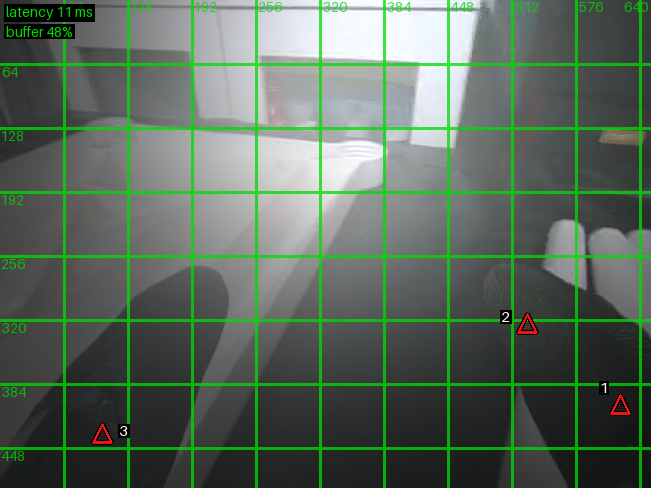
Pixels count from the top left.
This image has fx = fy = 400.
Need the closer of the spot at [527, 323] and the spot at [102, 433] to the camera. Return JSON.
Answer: {"value": "spot at [102, 433]"}
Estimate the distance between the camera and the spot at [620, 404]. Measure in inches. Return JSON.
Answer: {"value_in": 2.4}
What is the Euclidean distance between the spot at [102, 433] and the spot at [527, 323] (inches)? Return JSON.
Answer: {"value_in": 3.1}
